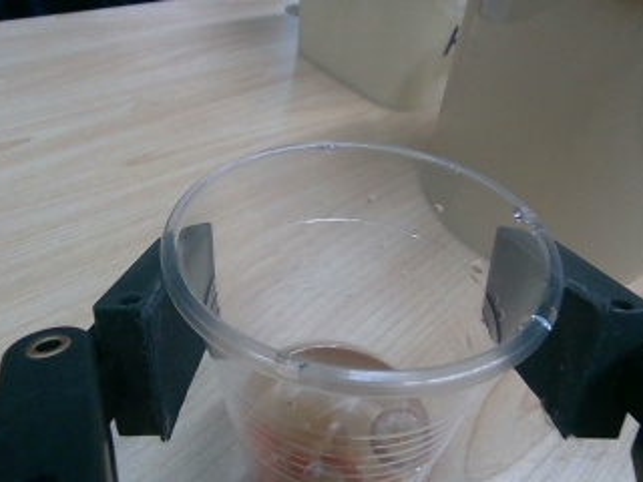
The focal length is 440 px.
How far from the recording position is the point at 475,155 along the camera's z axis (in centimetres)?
21.7

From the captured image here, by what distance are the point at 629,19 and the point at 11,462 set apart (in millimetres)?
189

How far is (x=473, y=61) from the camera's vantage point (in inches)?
8.08

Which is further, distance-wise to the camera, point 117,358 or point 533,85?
point 533,85

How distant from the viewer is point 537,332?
71 mm

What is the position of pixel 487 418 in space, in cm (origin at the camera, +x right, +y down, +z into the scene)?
(6.1, 6.6, 16.2)

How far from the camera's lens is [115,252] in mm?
201

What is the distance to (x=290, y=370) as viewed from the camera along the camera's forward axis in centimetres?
6.2

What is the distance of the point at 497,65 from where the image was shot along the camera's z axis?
0.192 meters

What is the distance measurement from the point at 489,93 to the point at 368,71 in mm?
145

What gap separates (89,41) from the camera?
0.359 metres

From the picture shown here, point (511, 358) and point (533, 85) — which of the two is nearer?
point (511, 358)

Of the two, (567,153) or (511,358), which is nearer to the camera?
(511,358)

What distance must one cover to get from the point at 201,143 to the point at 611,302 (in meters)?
0.244

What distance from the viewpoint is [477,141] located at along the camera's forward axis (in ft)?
0.702

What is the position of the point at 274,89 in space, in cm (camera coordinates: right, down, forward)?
(-3.6, -11.6, 33.3)

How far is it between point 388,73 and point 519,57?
146 mm

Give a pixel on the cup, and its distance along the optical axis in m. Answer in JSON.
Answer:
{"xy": [358, 302], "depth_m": 0.150}
